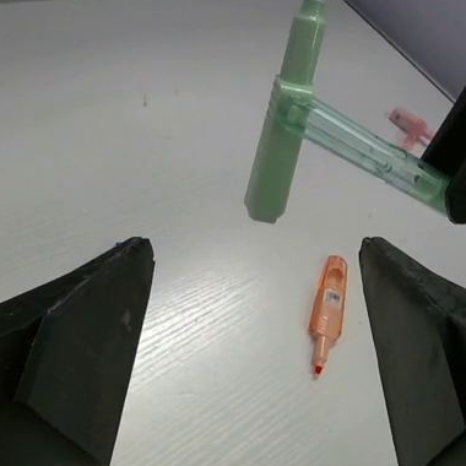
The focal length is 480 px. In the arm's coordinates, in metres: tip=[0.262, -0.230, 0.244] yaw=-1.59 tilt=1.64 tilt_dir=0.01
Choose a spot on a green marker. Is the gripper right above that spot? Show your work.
Green marker: at (274, 163)
Where the gripper would land: (151, 451)
Error right in the picture ≈ 0.002 m
Error up in the picture ≈ 0.021 m
Picture right, in the arm's axes = (cos(yaw), sin(yaw)) = (cos(-1.59), sin(-1.59)) = (-0.019, -1.000)
Picture up, in the arm's axes = (-sin(yaw), cos(yaw)) = (1.000, -0.019)
Move = error right · picture right + error up · picture up = 0.002 · (-0.019, -1.000) + 0.021 · (1.000, -0.019) = (0.021, -0.002) m
New position = tip + move = (0.262, -0.230) + (0.021, -0.002) = (0.283, -0.232) m
Distance to move = √(0.021² + (-0.002)²) = 0.021 m
Lined up (within 0.02 m)? 0.021 ≥ 0.02, so no
